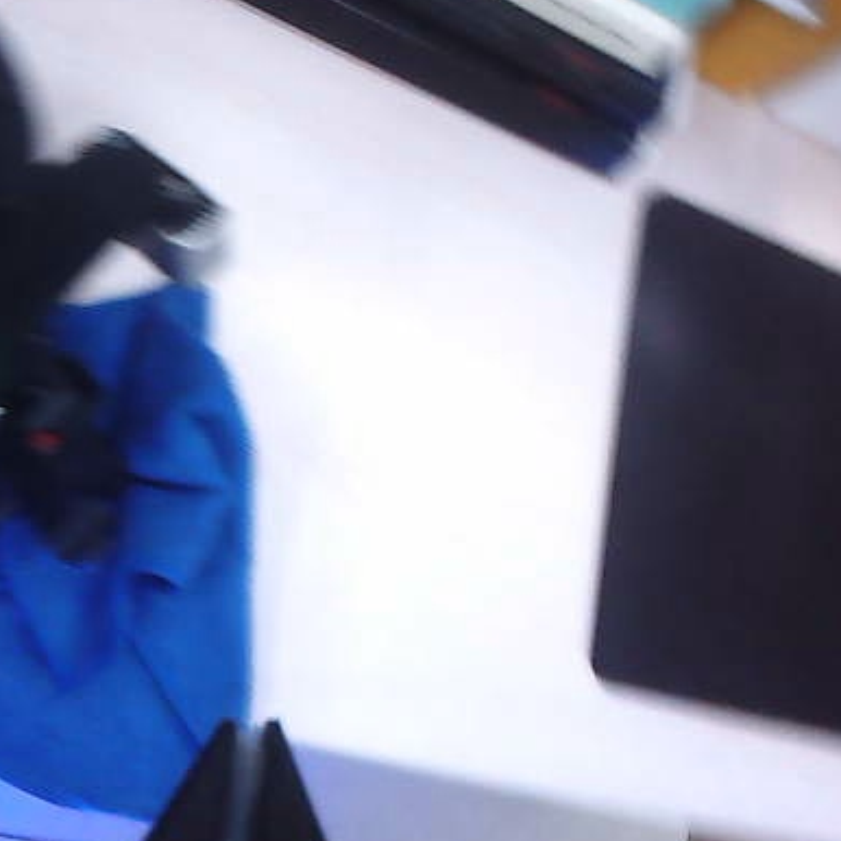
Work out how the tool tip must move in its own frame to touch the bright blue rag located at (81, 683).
9.0 centimeters to the left / 21.4 centimeters down / 18.3 centimeters forward
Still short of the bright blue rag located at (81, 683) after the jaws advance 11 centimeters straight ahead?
yes
